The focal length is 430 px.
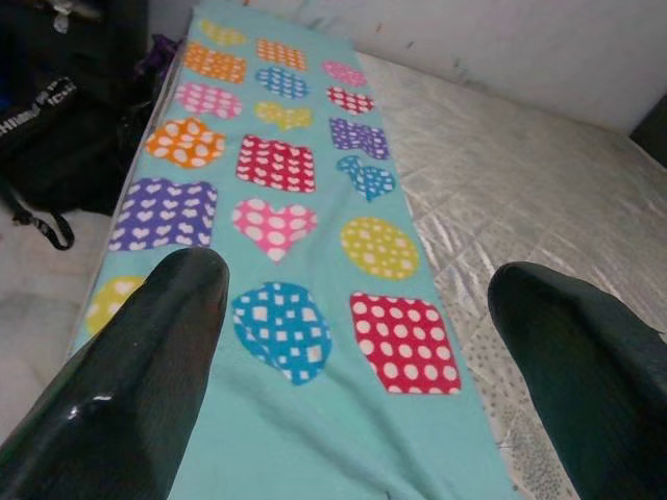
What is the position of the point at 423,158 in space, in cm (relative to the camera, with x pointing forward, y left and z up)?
(98.7, -18.9, 21.4)

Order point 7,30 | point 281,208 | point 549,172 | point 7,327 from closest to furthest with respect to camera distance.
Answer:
1. point 281,208
2. point 7,327
3. point 7,30
4. point 549,172

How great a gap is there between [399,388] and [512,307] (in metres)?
0.442

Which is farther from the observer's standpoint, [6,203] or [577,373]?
[6,203]

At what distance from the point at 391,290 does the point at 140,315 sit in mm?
569

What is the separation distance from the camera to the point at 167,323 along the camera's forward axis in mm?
68

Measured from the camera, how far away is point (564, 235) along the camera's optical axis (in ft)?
3.127

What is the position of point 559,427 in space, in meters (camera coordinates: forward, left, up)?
(0.078, -0.039, -0.032)

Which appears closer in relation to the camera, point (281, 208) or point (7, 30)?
point (281, 208)

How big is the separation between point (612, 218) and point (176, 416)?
1.297 metres

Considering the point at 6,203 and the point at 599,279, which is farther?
the point at 6,203

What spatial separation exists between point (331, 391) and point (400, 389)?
9.1 cm

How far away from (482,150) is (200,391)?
3.873ft

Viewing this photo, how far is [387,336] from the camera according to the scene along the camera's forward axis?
560mm

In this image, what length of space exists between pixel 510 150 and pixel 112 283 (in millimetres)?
1108

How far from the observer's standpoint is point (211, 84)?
0.861 meters

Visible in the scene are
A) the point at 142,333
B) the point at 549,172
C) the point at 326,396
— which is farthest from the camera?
the point at 549,172

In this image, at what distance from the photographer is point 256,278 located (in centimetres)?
54.8

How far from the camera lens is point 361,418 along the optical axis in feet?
1.502

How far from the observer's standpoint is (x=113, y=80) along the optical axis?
978mm

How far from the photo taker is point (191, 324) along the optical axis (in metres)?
0.077

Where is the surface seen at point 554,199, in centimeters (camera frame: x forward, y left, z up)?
(108.1, -53.8, 13.2)

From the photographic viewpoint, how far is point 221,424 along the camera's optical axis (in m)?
0.405
